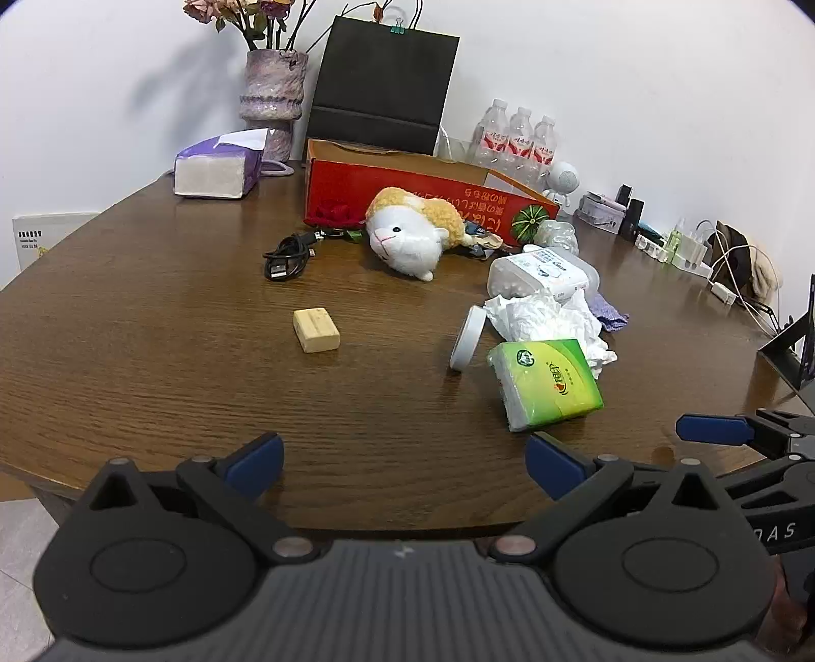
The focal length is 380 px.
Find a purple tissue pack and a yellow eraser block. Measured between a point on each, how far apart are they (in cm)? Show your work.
Purple tissue pack: at (208, 168), depth ~ 40.1 cm
Yellow eraser block: at (318, 334), depth ~ 21.9 cm
Offset across the image ~ 29.5 cm
Depth offset = 40.1 - 21.9 = 18.2 cm
Straight-line distance = sqrt(offset across the image**2 + depth offset**2) = sqrt(29.5**2 + 18.2**2) = 34.7 cm
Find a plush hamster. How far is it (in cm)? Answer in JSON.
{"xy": [408, 228], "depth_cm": 30.9}
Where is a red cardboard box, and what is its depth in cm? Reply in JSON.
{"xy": [344, 173], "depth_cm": 37.8}
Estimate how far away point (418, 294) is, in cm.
31.2
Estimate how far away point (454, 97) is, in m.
0.723
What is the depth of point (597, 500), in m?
0.072
